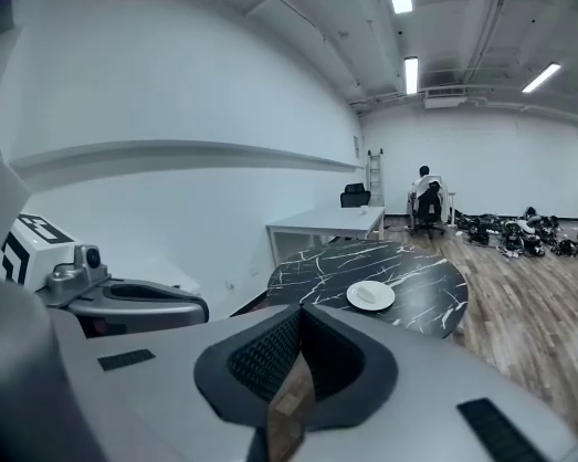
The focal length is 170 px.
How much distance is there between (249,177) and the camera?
1476mm

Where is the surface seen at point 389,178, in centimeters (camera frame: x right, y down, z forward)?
(257.4, -133.5, 371.8)

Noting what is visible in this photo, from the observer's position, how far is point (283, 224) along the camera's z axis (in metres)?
1.567

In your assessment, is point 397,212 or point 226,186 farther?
point 397,212

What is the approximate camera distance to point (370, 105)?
3.198 meters

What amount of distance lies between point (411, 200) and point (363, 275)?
2.807 meters

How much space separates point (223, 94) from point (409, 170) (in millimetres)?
4221

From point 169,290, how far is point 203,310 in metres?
0.050

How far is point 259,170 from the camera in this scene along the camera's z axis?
155.5cm

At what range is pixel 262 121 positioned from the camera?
1.397 m

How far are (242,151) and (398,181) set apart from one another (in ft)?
12.844

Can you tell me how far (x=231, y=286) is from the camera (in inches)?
56.34

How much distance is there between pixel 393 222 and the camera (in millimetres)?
3463

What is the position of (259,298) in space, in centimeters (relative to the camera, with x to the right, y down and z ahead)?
(-31.3, 70.3, 167.5)

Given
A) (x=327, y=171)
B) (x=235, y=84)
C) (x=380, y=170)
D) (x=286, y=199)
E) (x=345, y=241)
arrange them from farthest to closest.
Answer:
(x=380, y=170)
(x=327, y=171)
(x=286, y=199)
(x=235, y=84)
(x=345, y=241)

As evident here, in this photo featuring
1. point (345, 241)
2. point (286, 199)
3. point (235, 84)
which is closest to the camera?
point (345, 241)

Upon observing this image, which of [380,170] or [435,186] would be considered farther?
[380,170]

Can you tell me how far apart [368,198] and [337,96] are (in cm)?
221.1

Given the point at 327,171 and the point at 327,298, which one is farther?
the point at 327,171

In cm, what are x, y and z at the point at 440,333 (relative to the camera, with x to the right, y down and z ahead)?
(36.2, 26.0, 28.2)

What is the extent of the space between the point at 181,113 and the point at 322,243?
2288 millimetres

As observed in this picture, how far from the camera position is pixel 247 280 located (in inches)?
61.44

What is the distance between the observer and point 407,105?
115.37 inches
